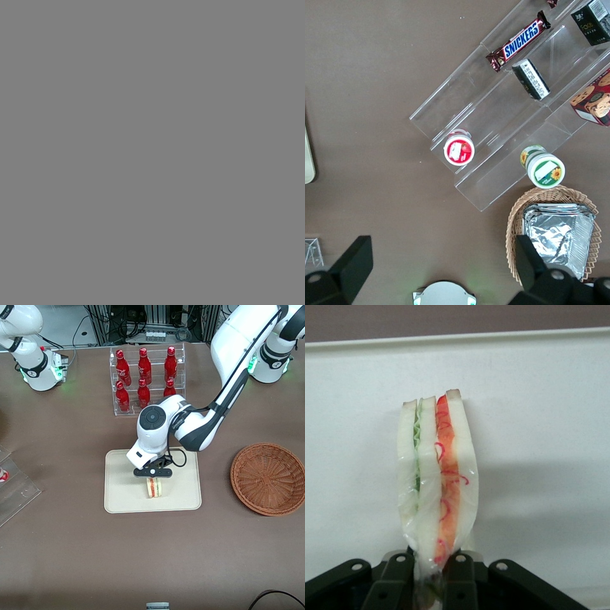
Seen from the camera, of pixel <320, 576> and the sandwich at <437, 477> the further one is the sandwich at <437, 477>.
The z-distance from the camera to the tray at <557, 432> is 230 mm.
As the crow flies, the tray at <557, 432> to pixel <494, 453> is 62 mm.
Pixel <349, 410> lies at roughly 222 mm from the camera.
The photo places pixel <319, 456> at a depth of 225 mm.
